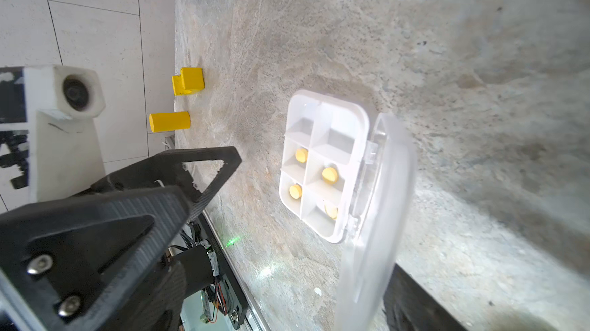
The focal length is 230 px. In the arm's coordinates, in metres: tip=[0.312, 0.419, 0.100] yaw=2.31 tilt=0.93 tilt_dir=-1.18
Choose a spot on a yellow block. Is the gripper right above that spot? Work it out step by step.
Yellow block: at (188, 81)
Going straight down, the gripper lands at: (381, 210)
Gap right in the image ≈ -0.285 m
Gap up in the image ≈ 0.087 m
Image right, in the arm's axes = (cos(yaw), sin(yaw)) = (cos(2.31), sin(2.31)) = (-0.674, 0.739)
Image up, in the arm's axes = (-sin(yaw), cos(yaw)) = (-0.739, -0.674)
Move = gap right * image right + gap up * image up = -0.285 * (-0.674, 0.739) + 0.087 * (-0.739, -0.674) = (0.128, -0.269) m
New position = tip + move = (0.312, 0.419) + (0.128, -0.269) = (0.440, 0.150) m
Distance to move = sqrt(0.128^2 + (-0.269)^2) = 0.298 m
Lined up (within 0.02 m)? 0.298 >= 0.02, so no
